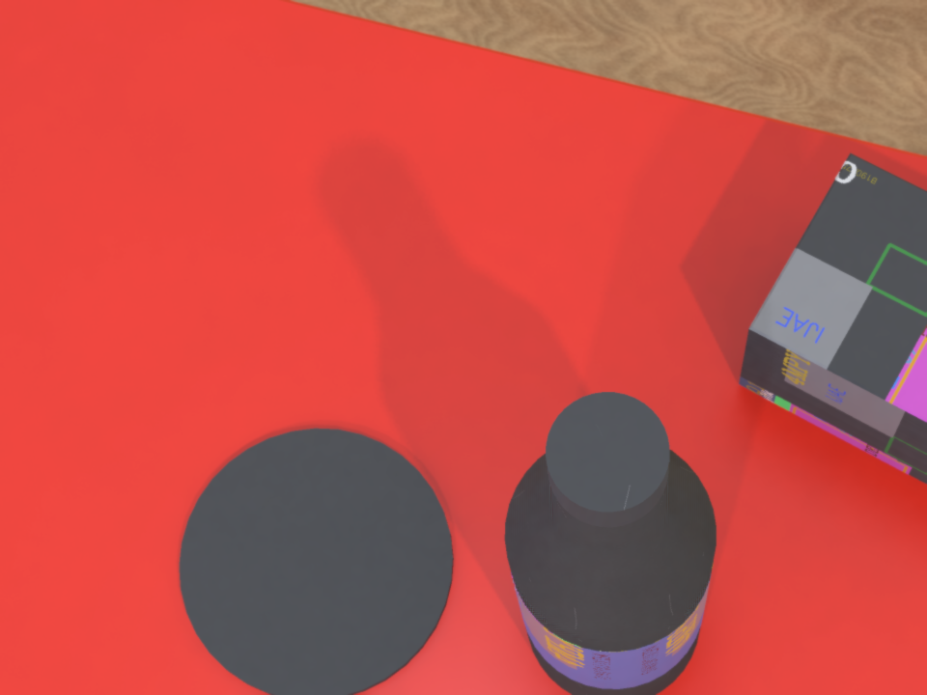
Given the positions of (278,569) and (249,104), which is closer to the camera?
(278,569)

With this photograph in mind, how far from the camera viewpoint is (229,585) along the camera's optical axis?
0.740 metres

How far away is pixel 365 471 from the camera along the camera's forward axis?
749mm

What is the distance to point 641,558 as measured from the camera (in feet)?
1.838

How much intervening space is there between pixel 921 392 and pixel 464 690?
0.186 m

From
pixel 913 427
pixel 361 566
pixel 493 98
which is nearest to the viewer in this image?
pixel 913 427

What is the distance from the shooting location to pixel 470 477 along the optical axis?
0.750 metres

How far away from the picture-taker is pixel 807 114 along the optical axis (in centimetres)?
148.2

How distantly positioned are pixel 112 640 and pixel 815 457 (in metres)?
0.255

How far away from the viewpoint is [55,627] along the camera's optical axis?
0.745 metres

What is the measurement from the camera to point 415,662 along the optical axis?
0.732 m

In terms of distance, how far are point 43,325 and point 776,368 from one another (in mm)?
268

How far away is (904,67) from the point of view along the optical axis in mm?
1370

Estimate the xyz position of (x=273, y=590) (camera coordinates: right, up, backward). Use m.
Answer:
(-0.066, -0.085, -0.739)

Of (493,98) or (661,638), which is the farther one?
(493,98)

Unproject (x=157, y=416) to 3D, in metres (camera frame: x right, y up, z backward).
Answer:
(-0.110, -0.025, -0.765)

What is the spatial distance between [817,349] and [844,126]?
82.8 cm
